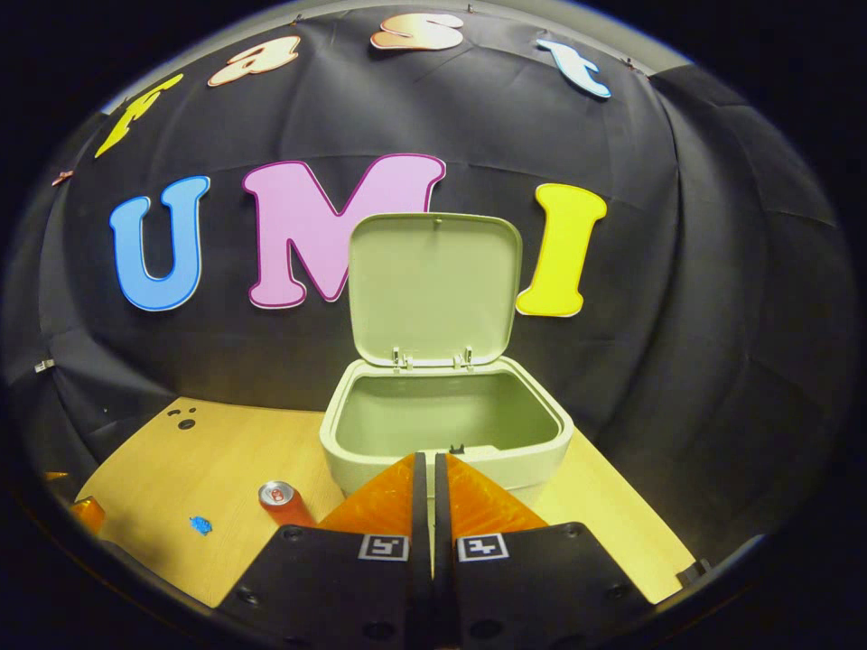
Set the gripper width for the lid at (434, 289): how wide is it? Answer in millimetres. roughly 189 mm
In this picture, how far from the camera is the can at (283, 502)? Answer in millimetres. roughly 271 mm
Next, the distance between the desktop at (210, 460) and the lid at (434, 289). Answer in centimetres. roughly 59.1 cm
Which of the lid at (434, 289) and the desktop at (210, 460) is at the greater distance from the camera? the desktop
